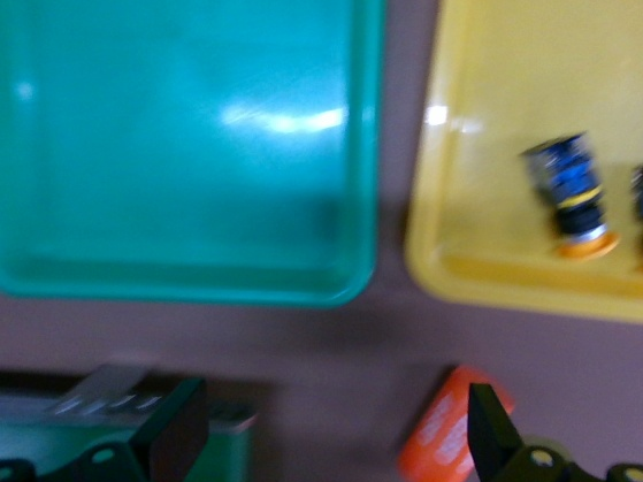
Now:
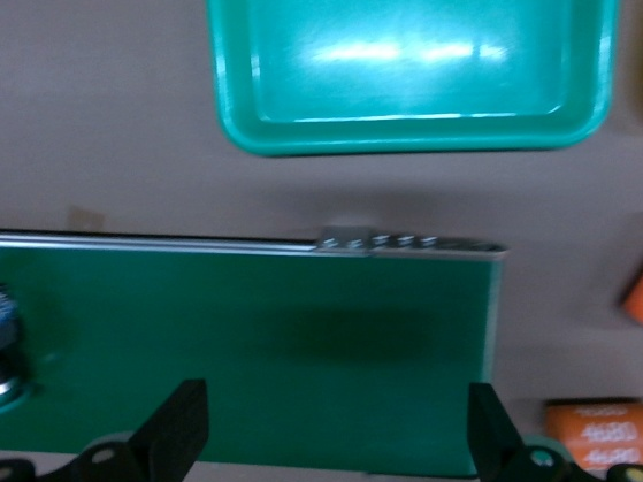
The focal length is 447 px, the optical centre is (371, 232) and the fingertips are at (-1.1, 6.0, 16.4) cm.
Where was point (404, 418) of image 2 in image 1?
out of view
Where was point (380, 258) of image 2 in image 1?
[114, 426]
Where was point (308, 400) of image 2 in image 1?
out of view
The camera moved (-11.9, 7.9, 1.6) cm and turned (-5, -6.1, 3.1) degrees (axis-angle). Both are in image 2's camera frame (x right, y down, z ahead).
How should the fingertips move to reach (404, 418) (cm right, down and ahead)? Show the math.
Match in image 1: out of view, so can't triangulate
Estimated depth ≈ 28.4 cm
Right of the camera = (x − centre x) × depth ÷ focal length = (404 − 371) × 28.4 ÷ 447 = 2.1 cm
Down from the camera = (y − centre y) × depth ÷ focal length = (418 − 232) × 28.4 ÷ 447 = 11.8 cm
Offset = (right, down, depth) − fingertips = (2.1, 11.8, 28.4) − (-1.1, 6.0, 16.4) = (3.2, 5.8, 12.0) cm
Between the fingers? no
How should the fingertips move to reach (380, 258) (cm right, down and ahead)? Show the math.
Match in image 1: (114, 426)
Lens distortion: small
Without the rotation = (114, 426) rotated by (5, 6.1, -3.1) degrees = (190, 384)
Disparity in x = 190 − 380 = -190 px
Pixels from centre = 190 − 371 = -181 px
Depth = (focal length × move right − pixels from centre × move ahead) ÷ disparity = (447 × (-11.9) − (-181) × 1.6) ÷ (-190) = (-5319.3 − (-289.6)) ÷ (-190) = -5029.7 ÷ (-190) = 26.5 cm
Right of the camera = (x − centre x) × depth ÷ focal length = (380 − 371) × 26.5 ÷ 447 = 0.5 cm
Down from the camera = (y − centre y) × depth ÷ focal length = (258 − 232) × 26.5 ÷ 447 = 1.5 cm
Offset = (right, down, depth) − fingertips = (0.5, 1.5, 26.5) − (-1.1, 6.0, 16.4) = (1.6, -4.5, 10.1) cm
Between the fingers? no
